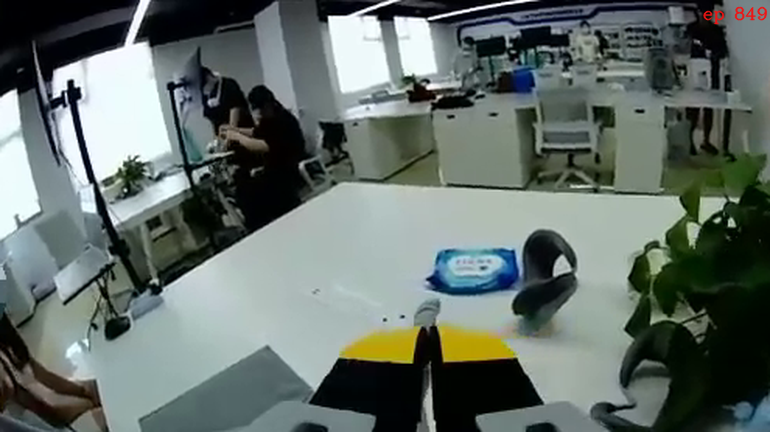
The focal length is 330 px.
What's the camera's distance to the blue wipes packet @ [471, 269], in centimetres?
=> 62.2
